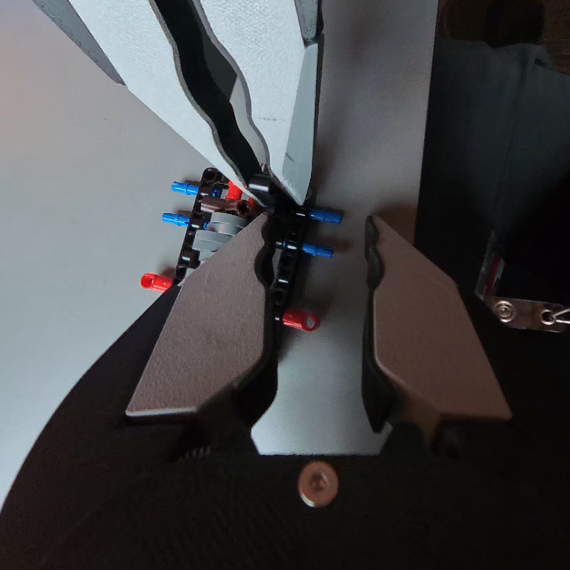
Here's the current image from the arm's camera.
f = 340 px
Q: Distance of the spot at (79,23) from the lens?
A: 9.5 cm
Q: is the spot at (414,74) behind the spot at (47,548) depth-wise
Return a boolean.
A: true
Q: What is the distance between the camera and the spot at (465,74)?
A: 23.6 cm
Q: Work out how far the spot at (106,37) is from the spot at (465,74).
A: 25.9 cm
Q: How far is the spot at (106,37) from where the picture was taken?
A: 9.6 cm
